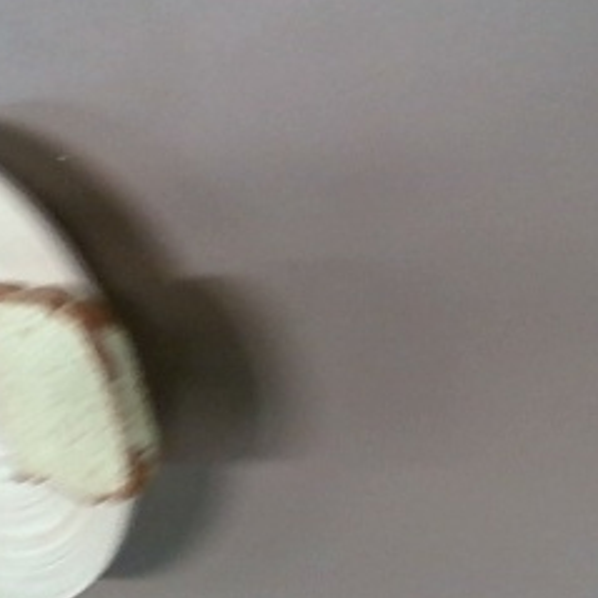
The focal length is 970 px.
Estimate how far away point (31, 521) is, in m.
0.598
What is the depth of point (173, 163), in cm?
48.0
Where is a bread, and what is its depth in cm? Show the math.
Pixel: (58, 361)
Opposite edges: (33, 285), (100, 500)
Span in the image = sqrt((100 - 33)**2 + (500 - 285)**2) = 225 px
Physical span ~ 12.7 cm
Depth = focal length * physical span / span in the image = 970 * 12.7 / 225 = 54.8 cm
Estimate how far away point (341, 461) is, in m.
0.490
